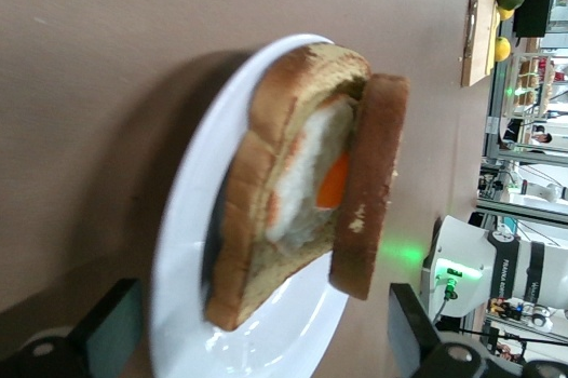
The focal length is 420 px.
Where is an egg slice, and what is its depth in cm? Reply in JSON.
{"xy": [307, 191], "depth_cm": 20.8}
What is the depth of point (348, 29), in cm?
33.9
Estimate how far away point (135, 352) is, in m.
0.187
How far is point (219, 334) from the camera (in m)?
0.211
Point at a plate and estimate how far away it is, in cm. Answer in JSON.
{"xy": [264, 361], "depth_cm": 24.2}
